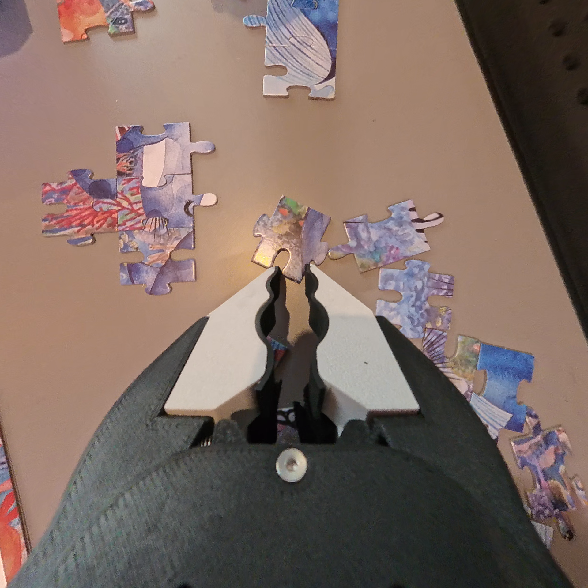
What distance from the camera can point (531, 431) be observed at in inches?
5.87

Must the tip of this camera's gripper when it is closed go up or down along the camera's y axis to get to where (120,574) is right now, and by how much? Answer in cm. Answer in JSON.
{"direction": "down", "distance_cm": 5.8}

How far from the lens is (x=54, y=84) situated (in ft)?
0.523

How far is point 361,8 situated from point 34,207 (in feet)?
0.814

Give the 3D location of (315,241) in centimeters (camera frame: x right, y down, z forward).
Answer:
(1.4, -3.3, 15.6)

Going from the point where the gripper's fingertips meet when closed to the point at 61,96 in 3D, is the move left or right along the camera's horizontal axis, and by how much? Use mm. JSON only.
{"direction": "left", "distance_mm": 150}

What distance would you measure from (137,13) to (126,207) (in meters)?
0.130

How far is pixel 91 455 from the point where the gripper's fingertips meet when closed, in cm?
11.9

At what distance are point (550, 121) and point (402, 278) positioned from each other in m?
0.123

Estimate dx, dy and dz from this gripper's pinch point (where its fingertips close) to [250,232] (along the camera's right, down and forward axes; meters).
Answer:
(-0.028, -0.023, 0.004)

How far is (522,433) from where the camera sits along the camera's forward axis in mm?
150

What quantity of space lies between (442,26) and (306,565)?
0.887ft

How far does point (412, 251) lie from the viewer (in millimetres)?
156

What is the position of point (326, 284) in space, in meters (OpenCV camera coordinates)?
(0.015, -0.004, 0.113)

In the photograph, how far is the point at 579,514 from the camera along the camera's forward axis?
146mm

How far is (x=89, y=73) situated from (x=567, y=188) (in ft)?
1.000

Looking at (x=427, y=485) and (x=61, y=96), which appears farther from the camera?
(x=61, y=96)

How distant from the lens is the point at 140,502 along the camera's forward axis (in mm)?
44

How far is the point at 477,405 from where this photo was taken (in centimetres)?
15.0

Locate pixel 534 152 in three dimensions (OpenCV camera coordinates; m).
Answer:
(0.147, -0.087, 0.151)

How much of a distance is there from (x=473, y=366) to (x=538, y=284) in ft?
0.217

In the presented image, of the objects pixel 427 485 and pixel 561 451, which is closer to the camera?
pixel 427 485

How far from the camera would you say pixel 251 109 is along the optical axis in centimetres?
16.1

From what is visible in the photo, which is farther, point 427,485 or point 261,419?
point 261,419

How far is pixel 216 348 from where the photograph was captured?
3.17 inches
